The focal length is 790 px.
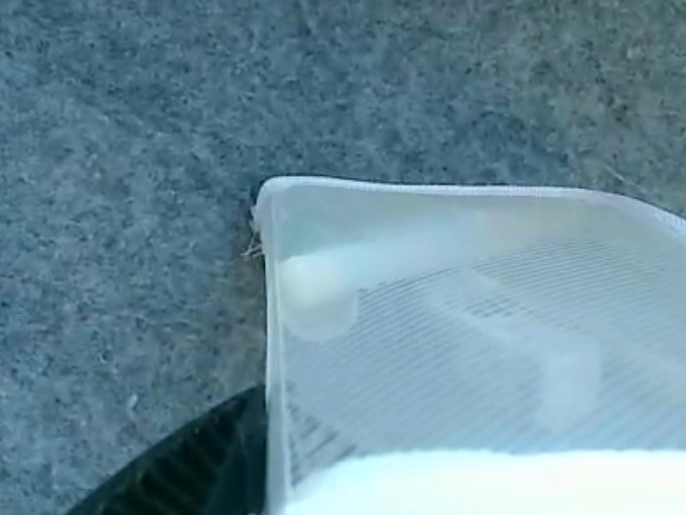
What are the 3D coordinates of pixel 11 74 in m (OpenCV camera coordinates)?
(-0.115, -0.064, 0.272)

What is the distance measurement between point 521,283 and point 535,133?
0.219ft

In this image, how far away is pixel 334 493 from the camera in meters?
0.097

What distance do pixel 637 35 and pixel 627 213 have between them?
0.237 ft

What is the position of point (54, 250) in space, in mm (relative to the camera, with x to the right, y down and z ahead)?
(-99, -3, 266)

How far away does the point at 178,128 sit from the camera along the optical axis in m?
0.281

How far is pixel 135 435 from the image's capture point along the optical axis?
0.263 meters

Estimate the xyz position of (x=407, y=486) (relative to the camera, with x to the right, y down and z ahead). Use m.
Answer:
(0.008, 0.028, 0.097)

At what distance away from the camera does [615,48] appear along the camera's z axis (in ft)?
1.047

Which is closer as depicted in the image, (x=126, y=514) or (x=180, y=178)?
(x=126, y=514)

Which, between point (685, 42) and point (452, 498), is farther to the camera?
point (685, 42)

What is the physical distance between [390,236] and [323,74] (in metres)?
0.066

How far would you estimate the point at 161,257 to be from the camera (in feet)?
0.896

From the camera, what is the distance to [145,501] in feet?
0.334

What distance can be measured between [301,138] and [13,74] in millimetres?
103

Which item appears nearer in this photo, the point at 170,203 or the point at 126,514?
the point at 126,514

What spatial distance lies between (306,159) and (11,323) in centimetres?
11.8

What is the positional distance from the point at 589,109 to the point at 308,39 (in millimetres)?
111

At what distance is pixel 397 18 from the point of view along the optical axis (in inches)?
11.95

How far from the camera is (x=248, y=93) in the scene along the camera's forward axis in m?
0.288

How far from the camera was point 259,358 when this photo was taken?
0.275 meters
